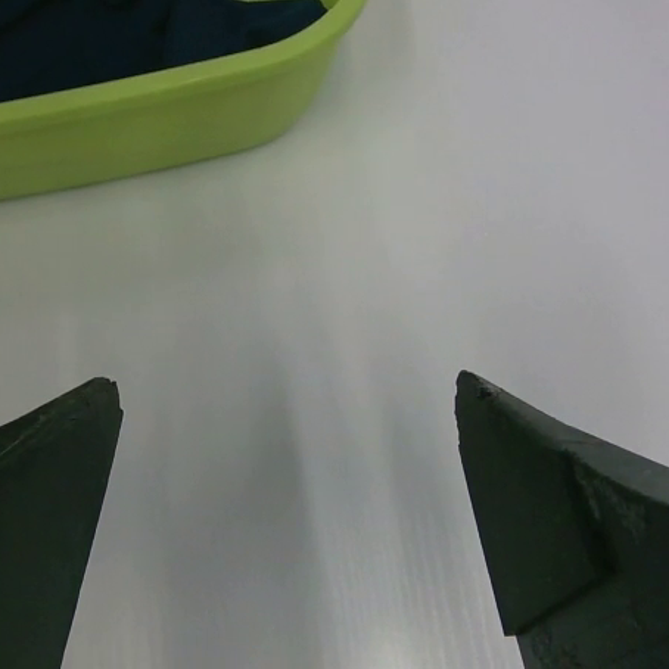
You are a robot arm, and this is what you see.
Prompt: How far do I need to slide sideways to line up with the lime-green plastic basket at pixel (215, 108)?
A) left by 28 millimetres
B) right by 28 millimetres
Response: A)

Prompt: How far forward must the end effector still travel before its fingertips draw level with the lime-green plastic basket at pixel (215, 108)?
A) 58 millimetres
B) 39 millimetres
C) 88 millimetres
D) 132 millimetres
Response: D)

